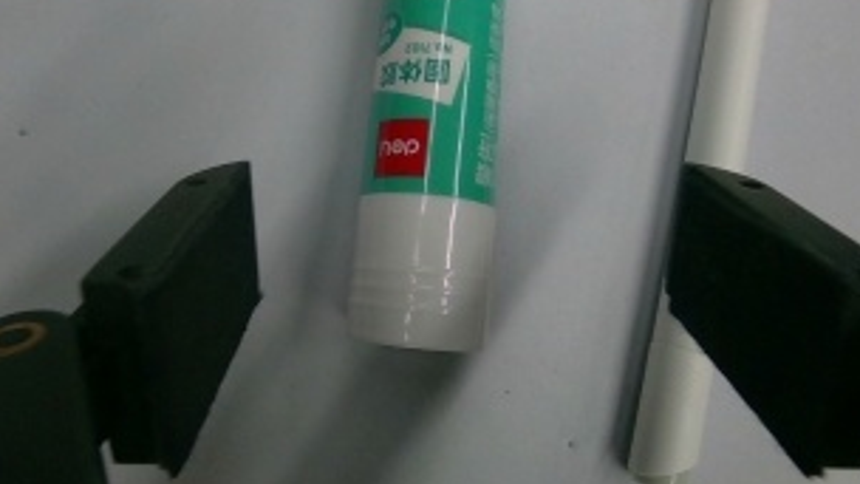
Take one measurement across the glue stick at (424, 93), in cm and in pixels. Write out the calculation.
True size: about 2.3 cm
Edges: (375, 89), (496, 100)
Apparent size = sqrt((496 - 375)^2 + (100 - 89)^2) = 121 px
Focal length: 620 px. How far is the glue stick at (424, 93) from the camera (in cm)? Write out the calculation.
Distance = focal length * true size / apparent size = 620 * 2.3 / 121 = 11.8 cm
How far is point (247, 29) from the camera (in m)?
0.13
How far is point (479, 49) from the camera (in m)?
0.12
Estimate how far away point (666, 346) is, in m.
0.13
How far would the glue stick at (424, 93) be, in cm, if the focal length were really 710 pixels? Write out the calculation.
Distance = focal length * true size / apparent size = 710 * 2.3 / 121 = 13.5 cm
